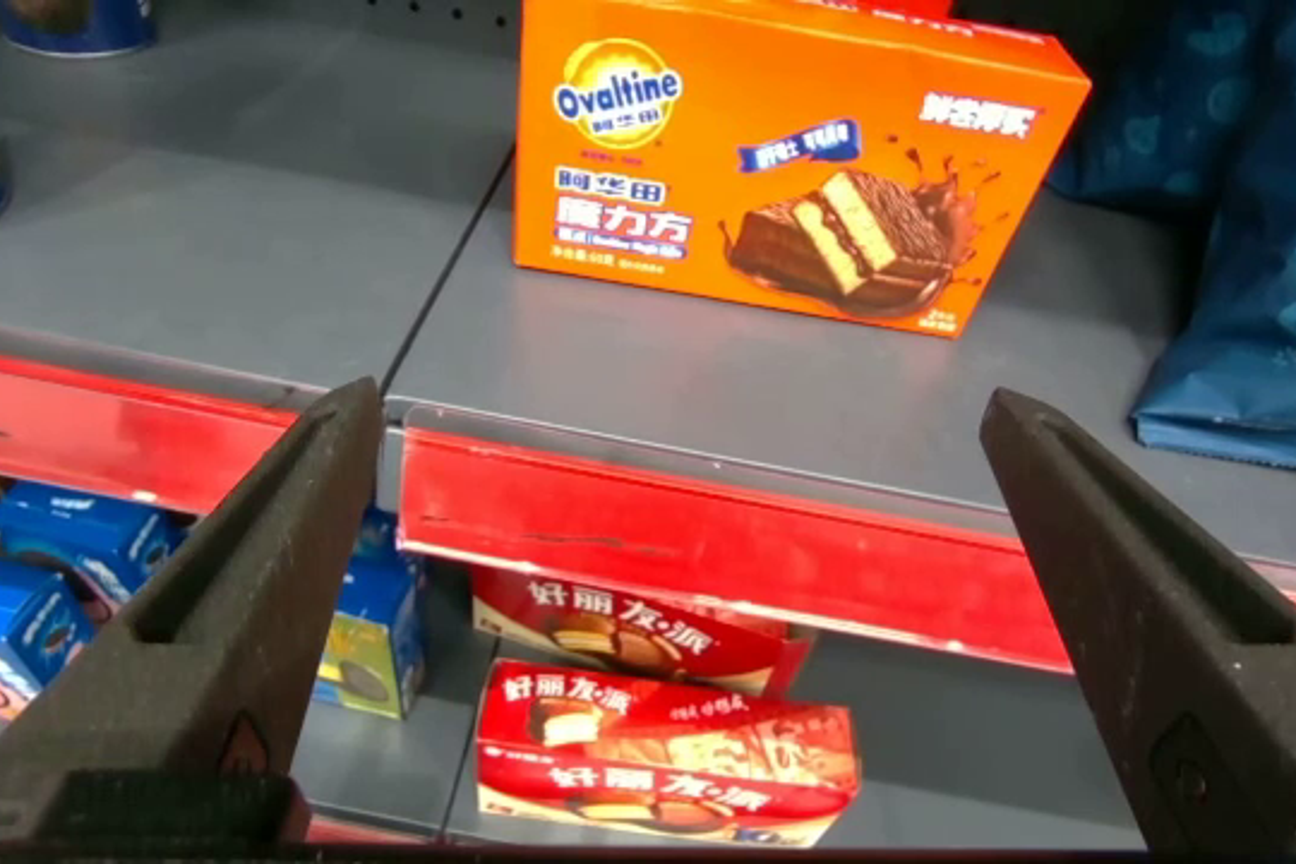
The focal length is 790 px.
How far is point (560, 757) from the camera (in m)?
0.509
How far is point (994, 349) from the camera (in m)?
0.313
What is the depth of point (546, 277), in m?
0.309
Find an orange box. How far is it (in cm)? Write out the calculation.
Pixel: (793, 166)
Endpoints: (517, 104), (1038, 191)
Apparent span = √((1038 - 517)² + (191 - 104)²) = 528 px
Physical span ≈ 18.0 cm
Depth = focal length × physical span / apparent span = 790 × 18.0 / 528 = 26.9 cm
